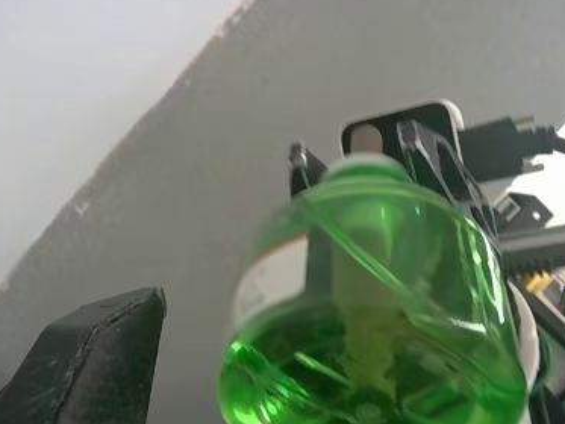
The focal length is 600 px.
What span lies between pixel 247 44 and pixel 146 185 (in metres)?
0.214

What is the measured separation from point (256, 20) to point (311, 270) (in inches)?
27.15

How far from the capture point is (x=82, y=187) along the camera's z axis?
0.750 meters

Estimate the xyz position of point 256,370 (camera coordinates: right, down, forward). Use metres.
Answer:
(-0.005, 0.029, 0.107)

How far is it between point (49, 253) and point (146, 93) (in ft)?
0.776

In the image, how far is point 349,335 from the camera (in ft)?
0.326

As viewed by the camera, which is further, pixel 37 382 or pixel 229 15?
pixel 229 15

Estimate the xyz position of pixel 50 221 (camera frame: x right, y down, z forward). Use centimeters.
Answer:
(-28.5, 1.3, 75.3)

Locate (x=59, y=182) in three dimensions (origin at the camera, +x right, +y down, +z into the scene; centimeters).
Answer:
(-24.5, -3.1, 67.8)

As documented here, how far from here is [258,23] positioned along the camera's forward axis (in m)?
0.749

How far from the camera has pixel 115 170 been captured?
751mm

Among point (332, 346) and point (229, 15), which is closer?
point (332, 346)

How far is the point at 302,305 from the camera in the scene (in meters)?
0.099

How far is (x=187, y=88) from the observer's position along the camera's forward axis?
2.460 feet

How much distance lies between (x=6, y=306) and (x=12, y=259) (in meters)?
0.072

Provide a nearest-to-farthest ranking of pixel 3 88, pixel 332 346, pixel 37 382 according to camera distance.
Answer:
pixel 37 382 < pixel 332 346 < pixel 3 88

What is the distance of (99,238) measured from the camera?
0.762 meters

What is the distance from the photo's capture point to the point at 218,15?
28.58 inches

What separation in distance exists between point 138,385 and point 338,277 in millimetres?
36

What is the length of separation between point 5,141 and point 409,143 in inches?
15.98

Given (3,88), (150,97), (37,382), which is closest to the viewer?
(37,382)

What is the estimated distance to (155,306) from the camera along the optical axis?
104mm

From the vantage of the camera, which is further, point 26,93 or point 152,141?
point 152,141
